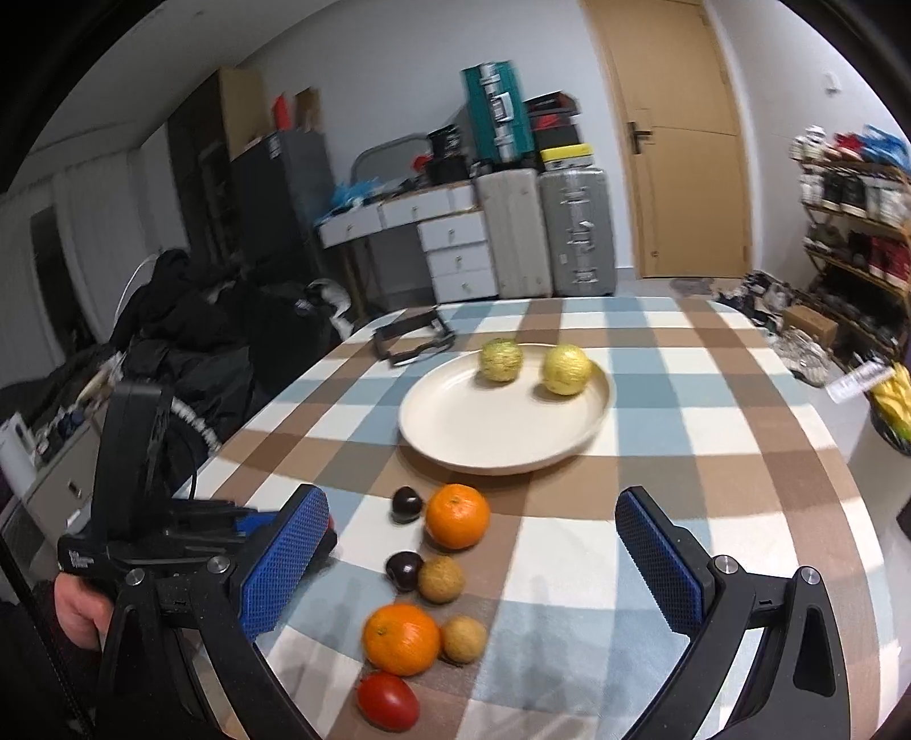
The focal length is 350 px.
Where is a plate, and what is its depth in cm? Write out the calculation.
Position in the image: (466, 422)
Opposite edges: (400, 428), (613, 393)
Size in the image = sqrt((613 - 400)^2 + (428 - 393)^2) = 216 px
Actual size ≈ 19.9 cm
Distance = focal length * actual size / size in the image = 350 * 19.9 / 216 = 32.2 cm
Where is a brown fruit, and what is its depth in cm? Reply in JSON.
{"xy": [441, 579], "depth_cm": 18.0}
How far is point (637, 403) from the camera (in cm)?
32.0
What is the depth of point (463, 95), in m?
1.73
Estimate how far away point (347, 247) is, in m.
2.34
